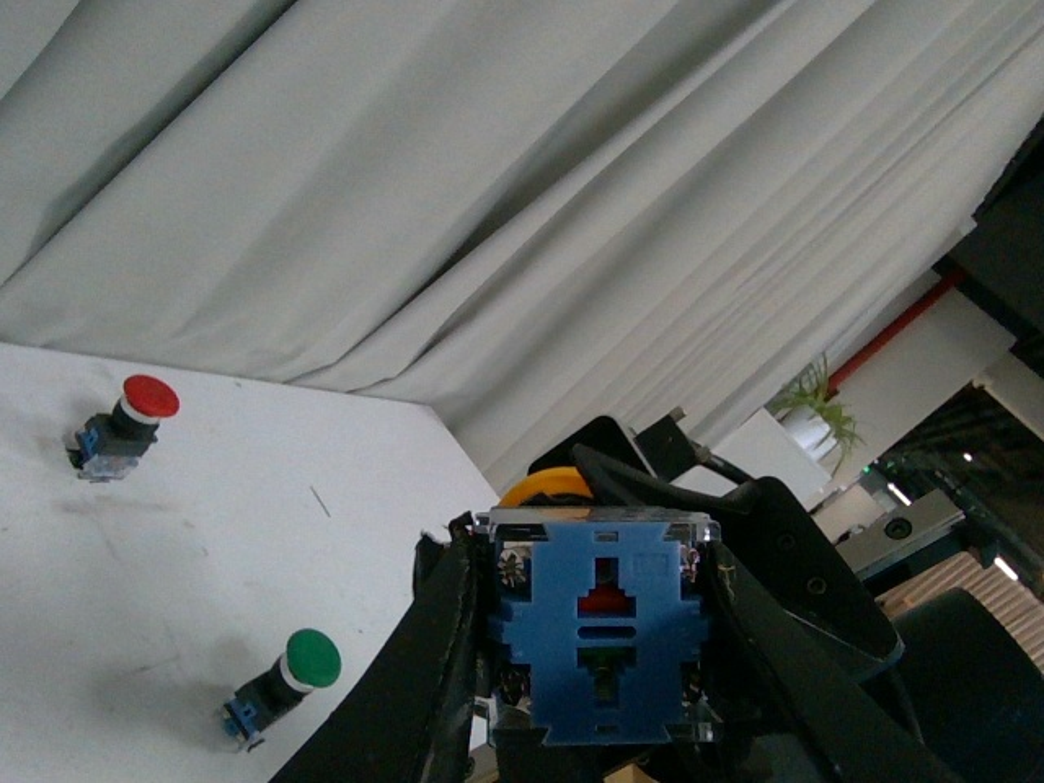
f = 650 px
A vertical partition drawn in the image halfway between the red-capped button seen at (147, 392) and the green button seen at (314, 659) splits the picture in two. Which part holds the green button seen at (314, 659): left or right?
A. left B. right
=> B
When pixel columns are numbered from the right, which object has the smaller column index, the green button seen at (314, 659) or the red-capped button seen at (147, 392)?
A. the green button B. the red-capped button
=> A
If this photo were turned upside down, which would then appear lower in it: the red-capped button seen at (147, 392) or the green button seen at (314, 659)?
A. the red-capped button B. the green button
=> A
